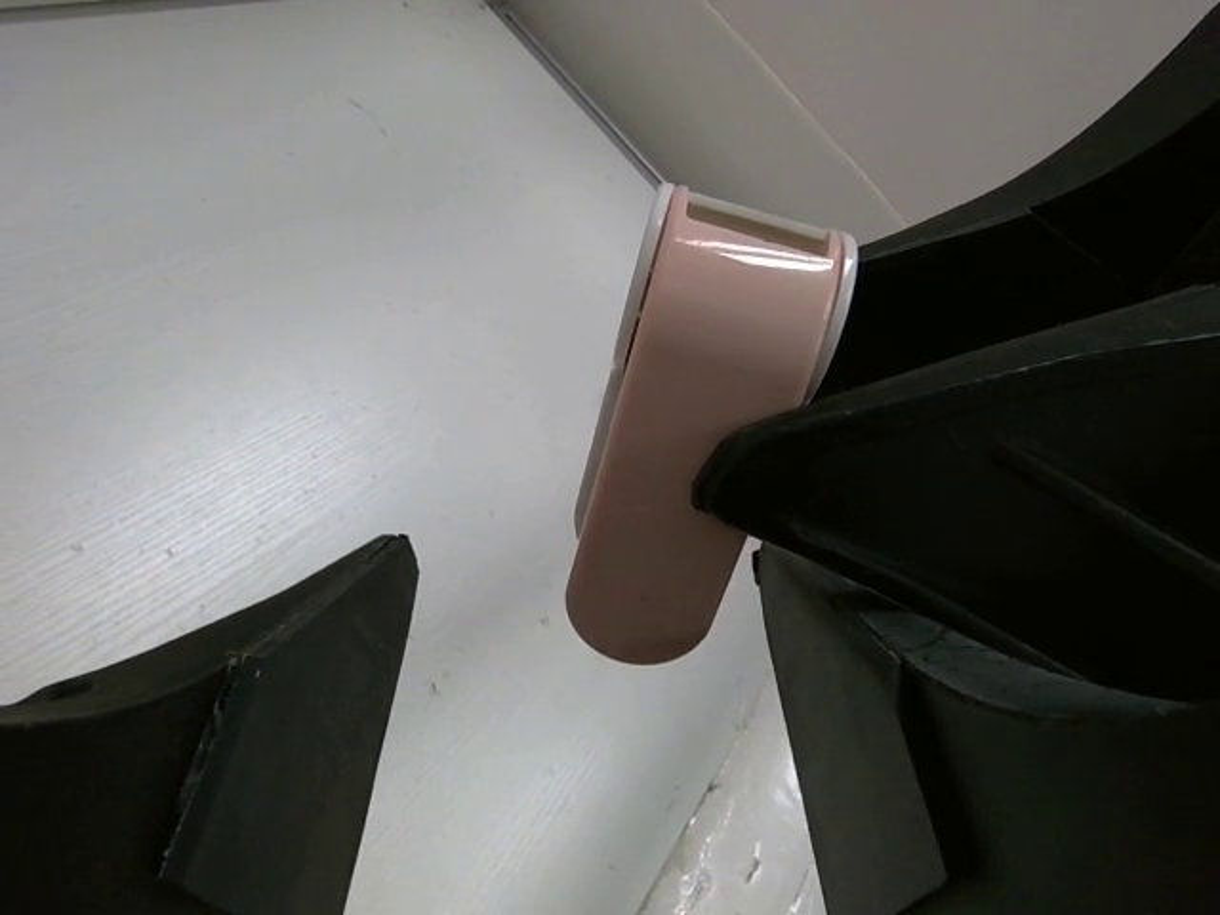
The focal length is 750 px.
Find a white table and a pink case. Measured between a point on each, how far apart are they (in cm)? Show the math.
White table: at (231, 286), depth: about 48.8 cm
Pink case: at (696, 439), depth: about 9.4 cm
Gap across the image: about 28.8 cm
Depth gap = 48.8 - 9.4 = 39.4 cm
Total distance = sqrt(gap across the image^2 + depth gap^2) = sqrt(28.8^2 + 39.4^2) = 48.8 cm
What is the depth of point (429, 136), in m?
0.66
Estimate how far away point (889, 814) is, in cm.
8.0
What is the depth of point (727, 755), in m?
0.53
